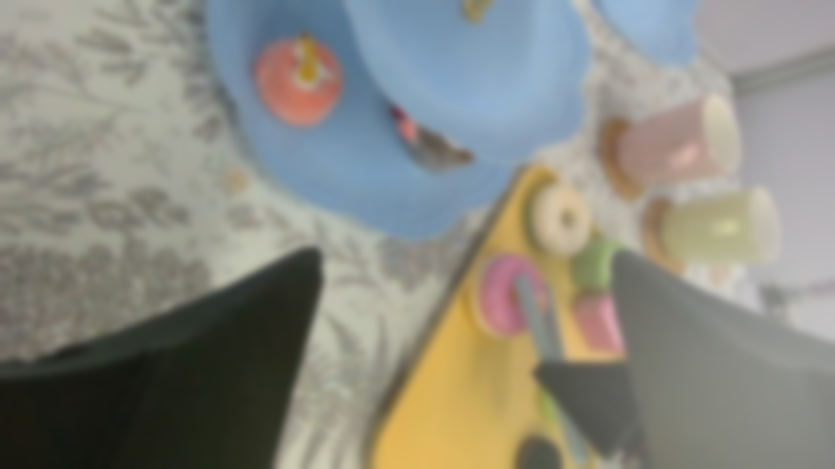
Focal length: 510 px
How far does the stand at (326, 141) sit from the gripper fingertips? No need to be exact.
Around 22 cm, I'd say.
